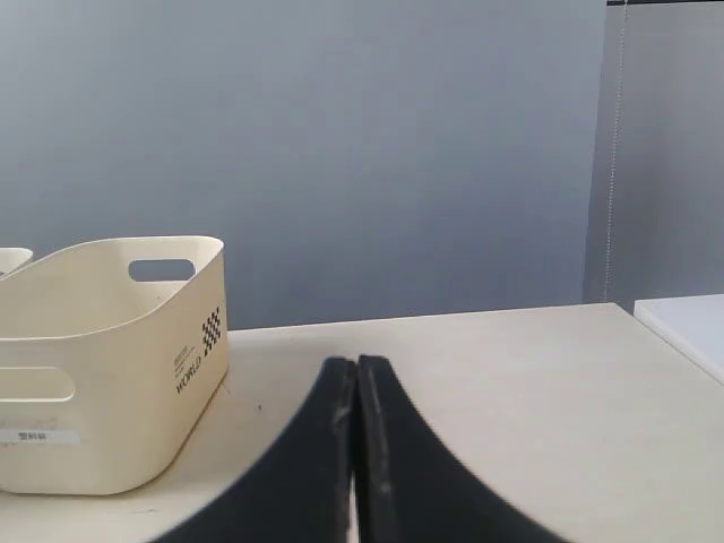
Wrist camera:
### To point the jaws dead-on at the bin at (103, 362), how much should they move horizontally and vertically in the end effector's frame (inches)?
Move 6.9 inches to the left and 5.4 inches down.

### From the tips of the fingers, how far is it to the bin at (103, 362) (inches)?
Around 12.8 inches, I'd say.

